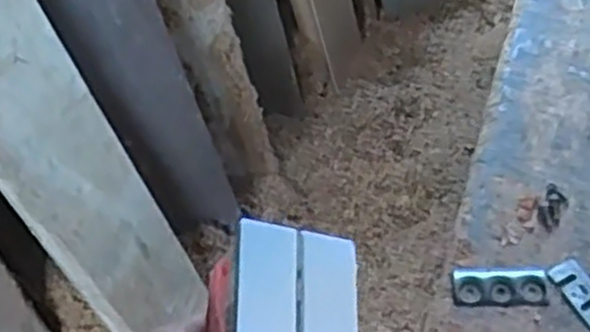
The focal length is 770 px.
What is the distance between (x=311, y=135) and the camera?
49.75 inches

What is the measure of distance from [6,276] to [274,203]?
452 mm

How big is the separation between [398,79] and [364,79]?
0.068m

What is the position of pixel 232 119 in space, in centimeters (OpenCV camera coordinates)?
(-9.0, -6.7, 110.8)

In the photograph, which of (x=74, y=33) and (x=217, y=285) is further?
(x=74, y=33)

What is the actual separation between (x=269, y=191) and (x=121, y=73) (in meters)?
0.356

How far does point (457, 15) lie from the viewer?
58.10 inches

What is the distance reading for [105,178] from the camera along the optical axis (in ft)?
2.764

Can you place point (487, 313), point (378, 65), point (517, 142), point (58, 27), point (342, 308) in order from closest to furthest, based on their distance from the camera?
point (342, 308), point (487, 313), point (517, 142), point (58, 27), point (378, 65)

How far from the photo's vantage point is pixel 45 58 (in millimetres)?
768

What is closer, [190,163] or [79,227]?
[79,227]

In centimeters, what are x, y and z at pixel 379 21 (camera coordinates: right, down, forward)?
(15.1, -25.9, 139.1)

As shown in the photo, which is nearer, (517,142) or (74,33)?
(517,142)

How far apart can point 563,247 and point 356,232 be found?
1.817ft

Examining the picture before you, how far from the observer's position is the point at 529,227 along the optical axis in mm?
685

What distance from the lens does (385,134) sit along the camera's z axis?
1249mm

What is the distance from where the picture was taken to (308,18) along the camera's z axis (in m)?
1.251

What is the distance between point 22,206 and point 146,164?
0.642 ft

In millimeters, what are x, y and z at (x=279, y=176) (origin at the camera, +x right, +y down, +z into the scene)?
(-23, 16, 1177)

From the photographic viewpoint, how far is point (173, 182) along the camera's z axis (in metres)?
1.003

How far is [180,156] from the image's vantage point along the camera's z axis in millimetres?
993

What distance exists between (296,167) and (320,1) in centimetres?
28.4

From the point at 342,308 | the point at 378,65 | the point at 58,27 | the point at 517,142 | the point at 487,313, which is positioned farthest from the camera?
the point at 378,65
